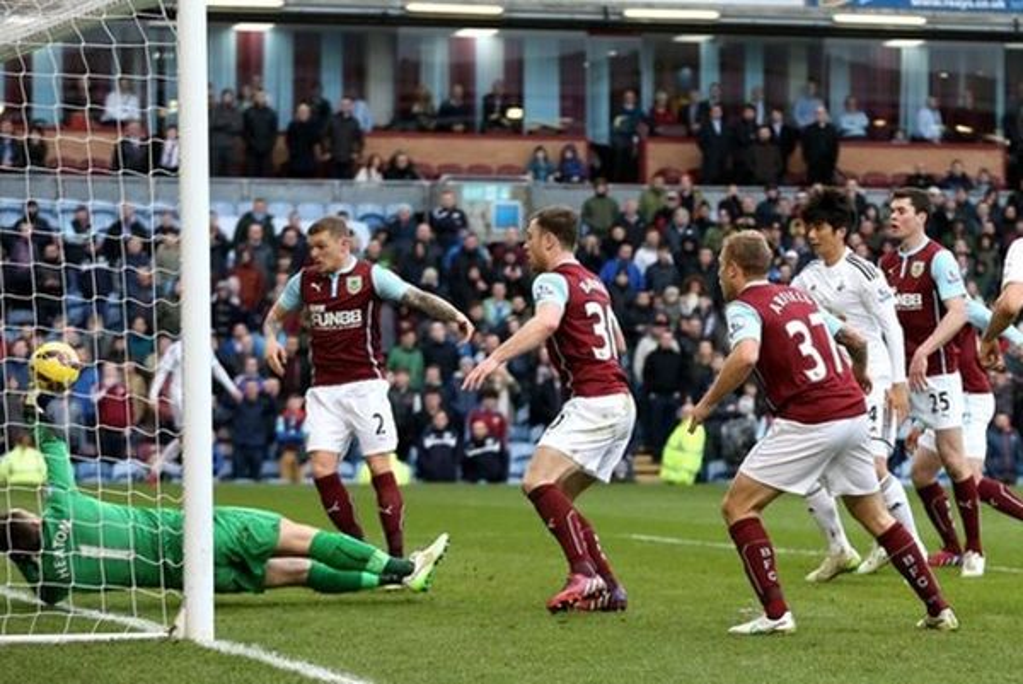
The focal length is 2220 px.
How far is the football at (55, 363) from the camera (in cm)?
1134.4
